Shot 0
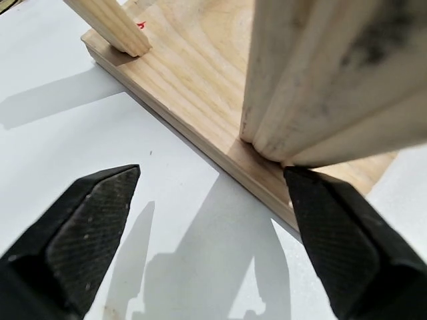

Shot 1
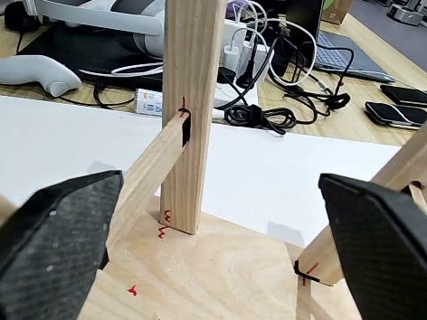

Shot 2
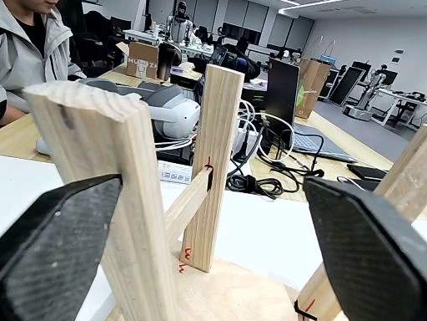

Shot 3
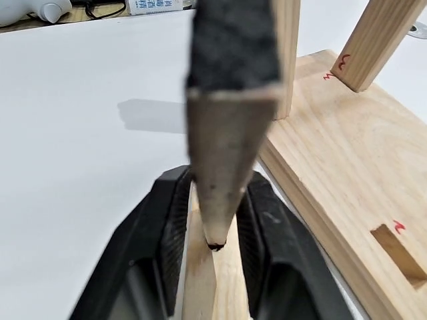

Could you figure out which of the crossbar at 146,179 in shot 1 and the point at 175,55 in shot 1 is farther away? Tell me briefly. That's the point at 175,55 in shot 1.
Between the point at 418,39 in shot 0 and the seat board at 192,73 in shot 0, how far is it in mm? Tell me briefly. 118 mm or so.
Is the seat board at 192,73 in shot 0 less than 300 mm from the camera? Yes
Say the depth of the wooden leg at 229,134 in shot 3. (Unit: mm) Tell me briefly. Looks like 38 mm.
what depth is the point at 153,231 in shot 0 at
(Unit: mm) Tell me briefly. 131 mm, roughly.
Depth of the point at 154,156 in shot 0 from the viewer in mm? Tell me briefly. Looks like 149 mm.
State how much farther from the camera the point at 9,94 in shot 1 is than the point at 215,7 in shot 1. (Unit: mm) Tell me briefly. Roughly 248 mm farther from the camera.
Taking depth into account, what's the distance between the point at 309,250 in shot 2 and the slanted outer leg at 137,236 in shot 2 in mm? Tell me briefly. Somewhere around 350 mm.
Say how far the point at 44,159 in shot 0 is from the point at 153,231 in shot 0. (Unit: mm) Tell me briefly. Looks like 114 mm.
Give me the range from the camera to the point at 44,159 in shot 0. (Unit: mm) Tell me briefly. The depth is 165 mm.
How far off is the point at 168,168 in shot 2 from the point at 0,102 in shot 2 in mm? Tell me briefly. It's about 687 mm.
